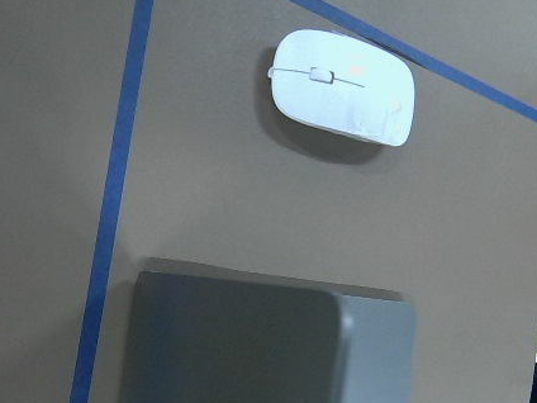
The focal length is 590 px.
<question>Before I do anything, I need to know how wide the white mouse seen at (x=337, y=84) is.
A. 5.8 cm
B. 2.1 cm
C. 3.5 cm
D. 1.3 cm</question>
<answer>A. 5.8 cm</answer>
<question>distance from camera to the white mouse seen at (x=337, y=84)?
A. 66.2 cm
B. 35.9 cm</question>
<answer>B. 35.9 cm</answer>
